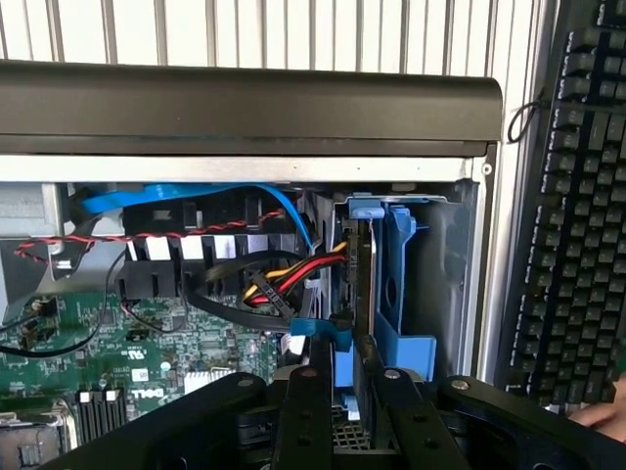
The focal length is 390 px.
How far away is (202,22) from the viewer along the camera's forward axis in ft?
1.026

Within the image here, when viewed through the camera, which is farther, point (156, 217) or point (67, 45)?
point (67, 45)

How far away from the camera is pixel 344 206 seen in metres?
0.200

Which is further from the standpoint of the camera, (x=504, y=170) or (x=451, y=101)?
(x=504, y=170)

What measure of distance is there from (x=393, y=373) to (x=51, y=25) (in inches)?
14.17

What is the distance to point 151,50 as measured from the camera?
31.2cm

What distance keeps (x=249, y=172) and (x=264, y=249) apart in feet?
0.288

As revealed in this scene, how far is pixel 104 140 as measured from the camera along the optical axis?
0.520 ft

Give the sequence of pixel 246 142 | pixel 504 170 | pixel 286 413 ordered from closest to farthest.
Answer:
1. pixel 286 413
2. pixel 246 142
3. pixel 504 170

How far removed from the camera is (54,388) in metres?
0.328

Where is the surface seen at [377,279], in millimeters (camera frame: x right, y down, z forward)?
(40, 25, 241)

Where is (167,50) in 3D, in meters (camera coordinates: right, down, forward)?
(-0.119, -0.155, 0.313)

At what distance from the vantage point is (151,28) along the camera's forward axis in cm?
30.9

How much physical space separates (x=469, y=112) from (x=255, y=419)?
0.154 m

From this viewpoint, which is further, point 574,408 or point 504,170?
point 574,408

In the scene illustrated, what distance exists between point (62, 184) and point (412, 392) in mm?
167

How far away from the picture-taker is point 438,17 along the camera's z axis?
333mm

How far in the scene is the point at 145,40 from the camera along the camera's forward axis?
1.016ft

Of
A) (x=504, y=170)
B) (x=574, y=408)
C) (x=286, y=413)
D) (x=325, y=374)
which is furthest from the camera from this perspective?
(x=574, y=408)

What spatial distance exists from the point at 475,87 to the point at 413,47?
0.624ft

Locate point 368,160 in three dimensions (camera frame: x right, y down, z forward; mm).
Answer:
(25, -35, 173)

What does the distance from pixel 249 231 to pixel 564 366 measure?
0.346m

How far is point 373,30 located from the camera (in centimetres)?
32.9
